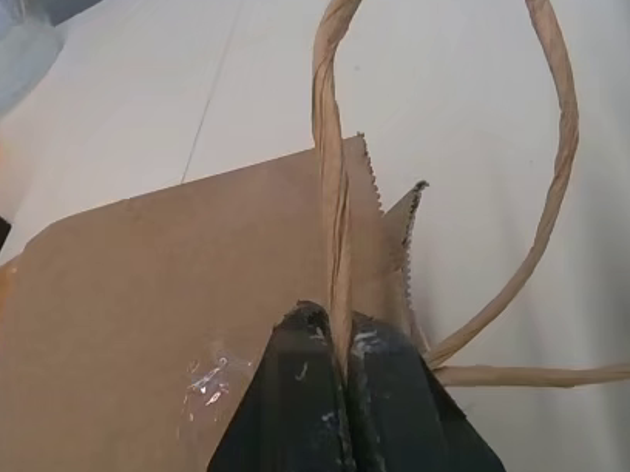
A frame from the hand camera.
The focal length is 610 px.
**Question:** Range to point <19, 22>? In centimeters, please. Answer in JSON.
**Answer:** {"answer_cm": 60.4}

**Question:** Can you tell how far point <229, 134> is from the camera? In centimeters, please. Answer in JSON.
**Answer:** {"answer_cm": 35.4}

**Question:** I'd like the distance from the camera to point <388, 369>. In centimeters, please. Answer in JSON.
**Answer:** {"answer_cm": 7.3}

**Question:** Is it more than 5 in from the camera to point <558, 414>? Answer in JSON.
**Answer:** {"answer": true}

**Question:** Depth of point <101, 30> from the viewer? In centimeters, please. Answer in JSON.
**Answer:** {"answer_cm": 60.0}

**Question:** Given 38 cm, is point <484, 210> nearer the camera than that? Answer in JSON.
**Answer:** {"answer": true}

